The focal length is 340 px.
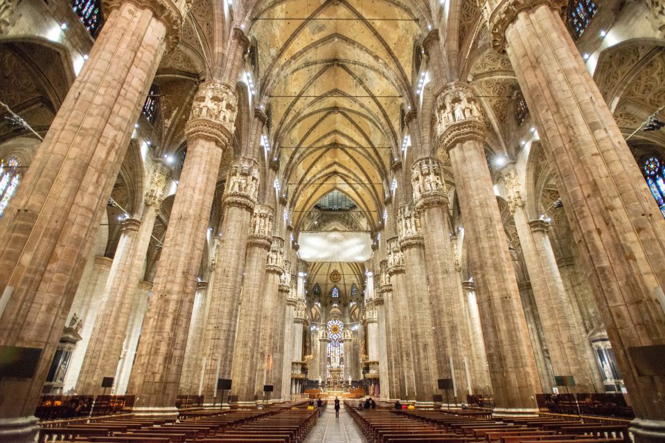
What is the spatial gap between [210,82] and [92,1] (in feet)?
19.9

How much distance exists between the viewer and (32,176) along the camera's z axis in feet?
17.7

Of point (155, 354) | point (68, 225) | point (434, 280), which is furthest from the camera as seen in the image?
point (434, 280)

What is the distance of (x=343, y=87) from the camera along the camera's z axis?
2741cm

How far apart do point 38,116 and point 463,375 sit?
21.9 meters

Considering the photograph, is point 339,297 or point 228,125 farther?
point 339,297

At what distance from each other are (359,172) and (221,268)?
2275 cm

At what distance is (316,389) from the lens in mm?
42938

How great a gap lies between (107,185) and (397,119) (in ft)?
71.1

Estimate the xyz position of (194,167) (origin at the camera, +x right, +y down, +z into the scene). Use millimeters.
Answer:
(-4632, -1832, 11445)

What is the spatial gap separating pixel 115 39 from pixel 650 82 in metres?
18.9

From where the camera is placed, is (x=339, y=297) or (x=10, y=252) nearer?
(x=10, y=252)

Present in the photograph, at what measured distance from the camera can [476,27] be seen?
1408 cm

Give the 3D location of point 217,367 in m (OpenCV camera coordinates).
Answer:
(-4.48, 5.72, 13.27)

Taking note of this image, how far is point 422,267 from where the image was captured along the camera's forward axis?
66.7 ft

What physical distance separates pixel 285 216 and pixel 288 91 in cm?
1034

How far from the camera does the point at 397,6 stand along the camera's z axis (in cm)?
1880

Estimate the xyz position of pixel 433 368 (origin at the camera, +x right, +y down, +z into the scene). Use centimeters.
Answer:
(511, 746, 1722)

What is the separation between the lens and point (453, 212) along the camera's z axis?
27.0 m

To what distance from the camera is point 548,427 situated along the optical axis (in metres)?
5.85

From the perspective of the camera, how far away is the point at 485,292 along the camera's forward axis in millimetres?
10000

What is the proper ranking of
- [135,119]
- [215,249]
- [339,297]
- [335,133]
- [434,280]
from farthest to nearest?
[339,297] > [335,133] > [215,249] > [434,280] > [135,119]

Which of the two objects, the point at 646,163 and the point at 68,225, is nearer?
the point at 68,225
